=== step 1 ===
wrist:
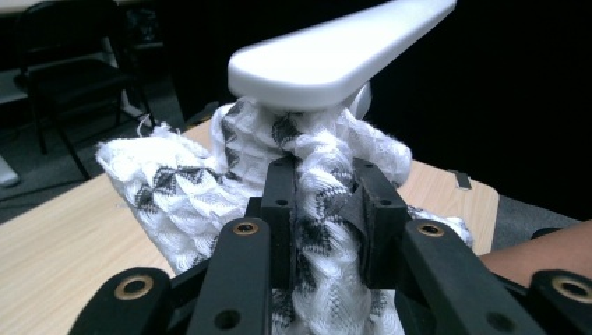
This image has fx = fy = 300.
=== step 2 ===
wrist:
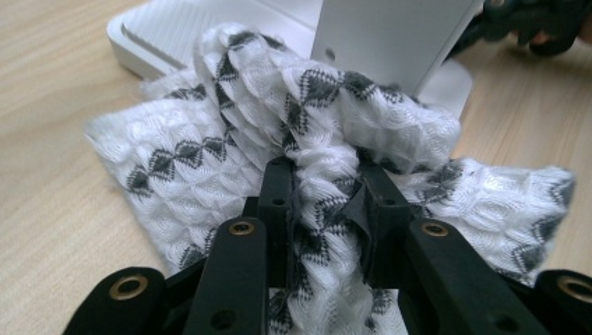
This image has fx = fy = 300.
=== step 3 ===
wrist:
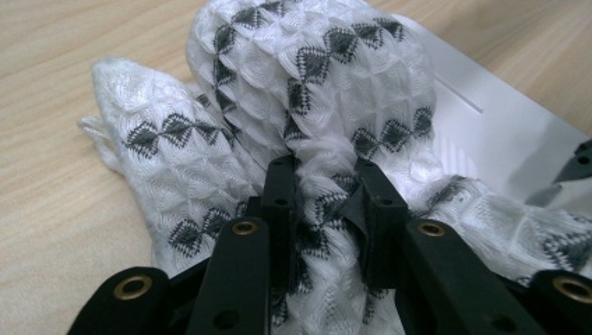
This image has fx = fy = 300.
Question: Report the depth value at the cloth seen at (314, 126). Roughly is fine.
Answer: 81 millimetres.

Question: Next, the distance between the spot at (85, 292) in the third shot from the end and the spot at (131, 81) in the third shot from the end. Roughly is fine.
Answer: 1333 millimetres.

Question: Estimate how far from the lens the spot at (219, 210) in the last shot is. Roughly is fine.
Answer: 87 millimetres.

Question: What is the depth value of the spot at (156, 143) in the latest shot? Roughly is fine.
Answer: 86 millimetres.

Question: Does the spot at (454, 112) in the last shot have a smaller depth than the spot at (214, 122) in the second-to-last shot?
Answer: No.

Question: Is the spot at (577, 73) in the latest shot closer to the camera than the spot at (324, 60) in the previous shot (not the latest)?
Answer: No.

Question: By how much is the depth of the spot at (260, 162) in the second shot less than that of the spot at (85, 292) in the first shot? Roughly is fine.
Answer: 249 millimetres.

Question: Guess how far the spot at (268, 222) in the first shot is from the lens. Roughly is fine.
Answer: 75 millimetres.

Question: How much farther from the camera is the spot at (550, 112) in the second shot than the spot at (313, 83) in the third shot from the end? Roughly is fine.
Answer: 104 millimetres.

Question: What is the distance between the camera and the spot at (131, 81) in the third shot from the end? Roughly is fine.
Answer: 1438 millimetres.

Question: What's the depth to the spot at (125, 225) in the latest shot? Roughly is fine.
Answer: 102 millimetres.

